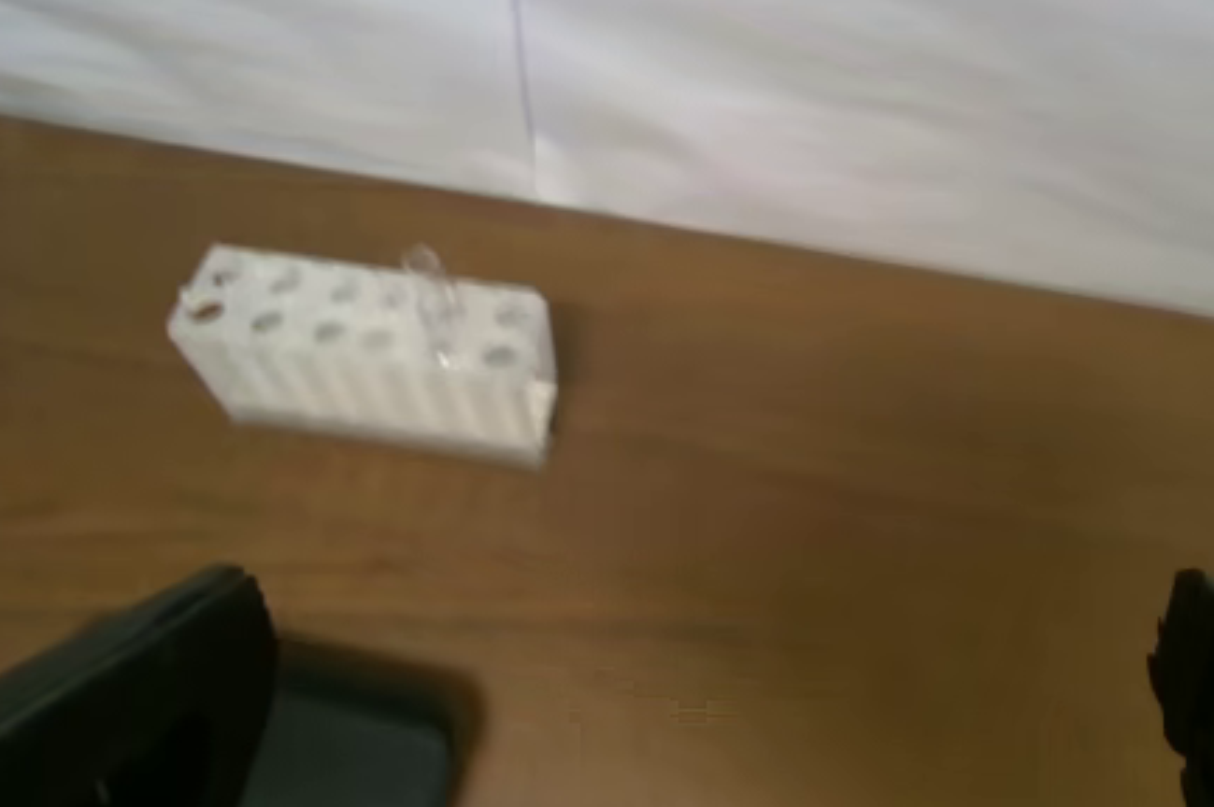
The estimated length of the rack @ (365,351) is 19.3 centimetres.
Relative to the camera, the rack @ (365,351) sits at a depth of 45.2 centimetres.
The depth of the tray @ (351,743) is 42.0 centimetres.
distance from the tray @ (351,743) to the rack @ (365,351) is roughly 18.4 centimetres
